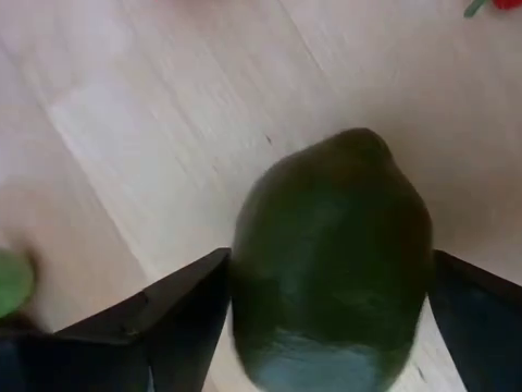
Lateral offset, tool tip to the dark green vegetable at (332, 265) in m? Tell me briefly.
Something like 0.003 m to the left.
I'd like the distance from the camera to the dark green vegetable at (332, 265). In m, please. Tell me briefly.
0.076 m from the camera.
